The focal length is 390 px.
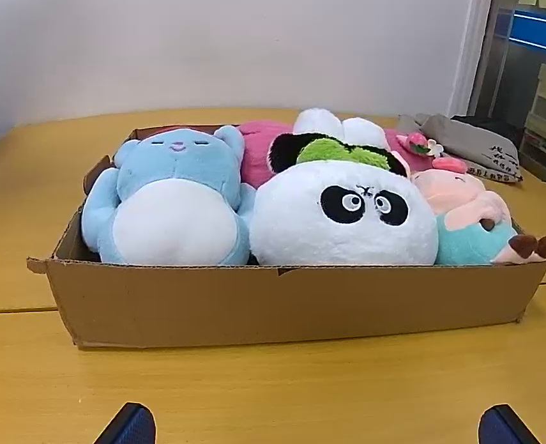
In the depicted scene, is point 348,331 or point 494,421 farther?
point 348,331

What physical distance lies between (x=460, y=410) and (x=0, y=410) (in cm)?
37.8

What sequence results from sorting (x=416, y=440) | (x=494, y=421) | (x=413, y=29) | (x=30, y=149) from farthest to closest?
(x=413, y=29) → (x=30, y=149) → (x=416, y=440) → (x=494, y=421)

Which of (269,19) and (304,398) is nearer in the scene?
(304,398)

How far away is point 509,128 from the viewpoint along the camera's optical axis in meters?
1.00

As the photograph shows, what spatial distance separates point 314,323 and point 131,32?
0.98 m

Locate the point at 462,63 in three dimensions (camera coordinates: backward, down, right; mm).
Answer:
(-1097, -541, 588)

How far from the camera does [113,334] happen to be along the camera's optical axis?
0.29m

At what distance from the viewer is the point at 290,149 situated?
1.235 feet

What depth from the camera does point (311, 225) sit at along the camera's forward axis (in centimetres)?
30.5

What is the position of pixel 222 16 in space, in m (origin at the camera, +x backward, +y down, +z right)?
(-0.966, -0.568, -0.149)

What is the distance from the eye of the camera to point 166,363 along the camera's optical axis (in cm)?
29.6

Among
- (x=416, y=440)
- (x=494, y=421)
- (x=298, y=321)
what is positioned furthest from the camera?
(x=298, y=321)

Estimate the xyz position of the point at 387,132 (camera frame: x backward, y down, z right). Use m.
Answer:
(-0.474, -0.117, 0.141)

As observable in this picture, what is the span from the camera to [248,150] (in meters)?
0.44

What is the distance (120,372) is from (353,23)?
106.8 centimetres

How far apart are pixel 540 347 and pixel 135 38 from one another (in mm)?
1118

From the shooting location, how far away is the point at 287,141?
0.38 m

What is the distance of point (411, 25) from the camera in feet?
3.38

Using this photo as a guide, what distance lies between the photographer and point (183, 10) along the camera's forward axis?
0.94 m

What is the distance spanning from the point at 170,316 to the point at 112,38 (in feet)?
3.15

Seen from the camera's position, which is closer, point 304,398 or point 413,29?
point 304,398

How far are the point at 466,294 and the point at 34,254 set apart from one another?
487 millimetres
